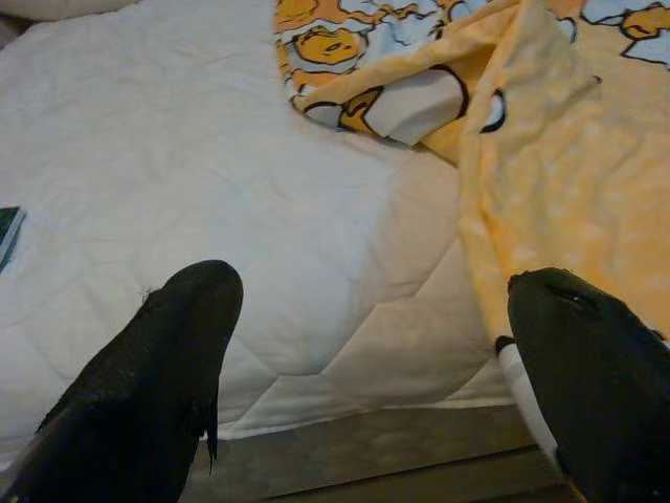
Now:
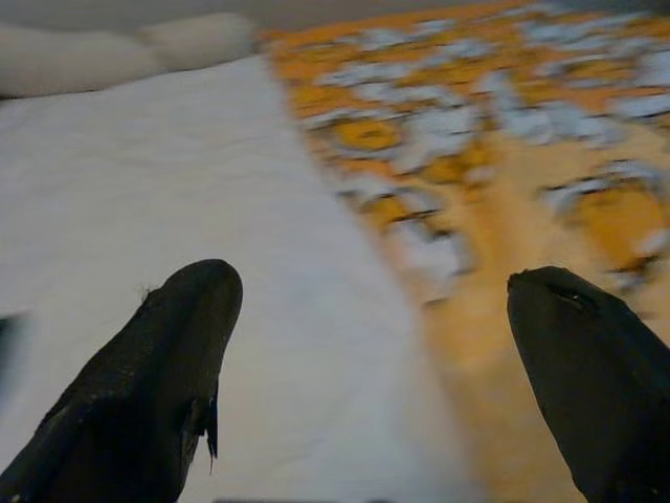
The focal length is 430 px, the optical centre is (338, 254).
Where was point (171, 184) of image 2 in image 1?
[155, 101]
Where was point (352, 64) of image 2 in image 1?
out of view
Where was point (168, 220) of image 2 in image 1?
[145, 133]
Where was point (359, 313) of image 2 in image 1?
[275, 209]
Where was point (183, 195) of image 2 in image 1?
[163, 111]
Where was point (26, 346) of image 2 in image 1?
[25, 232]
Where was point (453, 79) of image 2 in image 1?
out of view
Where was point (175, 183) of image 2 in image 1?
[158, 100]
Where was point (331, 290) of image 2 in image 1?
[259, 191]
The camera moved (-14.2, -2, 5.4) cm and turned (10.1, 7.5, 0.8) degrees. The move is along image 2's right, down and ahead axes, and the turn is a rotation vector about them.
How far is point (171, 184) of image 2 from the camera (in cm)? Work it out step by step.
Match in image 1: (155, 101)
Lens distortion: small
Without the rotation = (155, 101) rotated by (-10.1, -7.5, -0.8) degrees = (93, 178)
Shift in x = 93 - 171 = -78 px
Pixels from centre = 93 - 338 = -245 px
Depth = (focal length * move right - pixels from centre * move ahead) / shift = (430 * (-14.2) - (-245) * 5.4) / (-78) = (-6106 - (-1323)) / (-78) = -4783 / (-78) = 61.3 cm
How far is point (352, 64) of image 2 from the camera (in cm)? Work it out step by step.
Match in image 1: out of view, so can't triangulate
Estimated depth ≈ 93.7 cm
